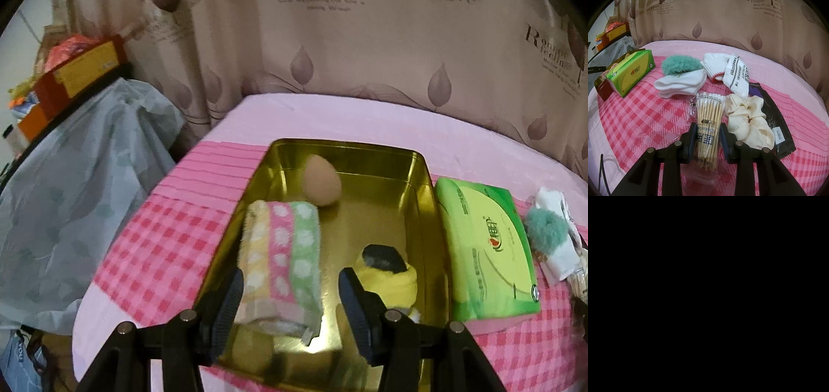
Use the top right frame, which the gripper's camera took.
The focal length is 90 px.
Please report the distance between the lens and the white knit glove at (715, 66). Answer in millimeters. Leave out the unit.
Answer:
179
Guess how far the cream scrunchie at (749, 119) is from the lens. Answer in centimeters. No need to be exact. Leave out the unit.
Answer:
12
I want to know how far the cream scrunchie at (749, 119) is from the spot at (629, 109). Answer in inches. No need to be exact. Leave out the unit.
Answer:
9
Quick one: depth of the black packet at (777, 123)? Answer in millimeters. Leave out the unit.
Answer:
110
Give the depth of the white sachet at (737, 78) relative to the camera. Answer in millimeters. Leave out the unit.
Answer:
153
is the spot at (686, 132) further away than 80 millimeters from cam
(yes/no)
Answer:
yes
